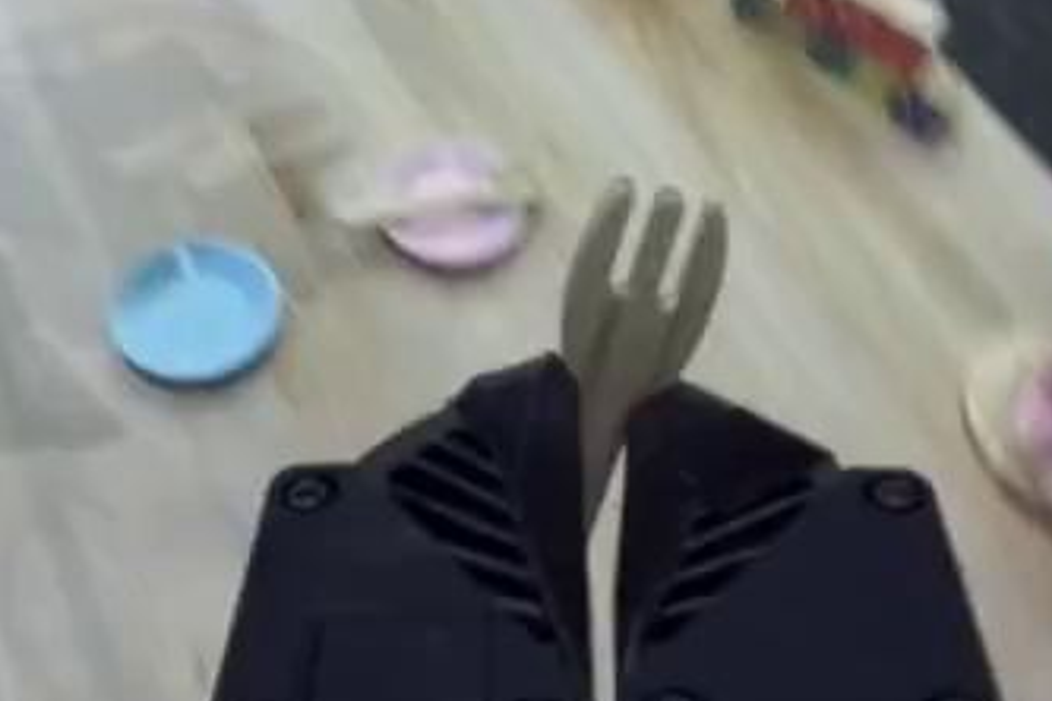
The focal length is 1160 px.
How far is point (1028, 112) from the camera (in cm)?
195.1
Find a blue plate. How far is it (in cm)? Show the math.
Position in the image: (194, 311)
Endpoints: (112, 312), (279, 312)
Size in pixels = 279 - 112 = 167 px
Actual size ≈ 7.8 cm
Distance from the camera = focal length × actual size / size in pixels = 1160 × 7.8 / 167 = 54.2 cm
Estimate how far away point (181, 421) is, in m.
0.525
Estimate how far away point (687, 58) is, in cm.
69.4
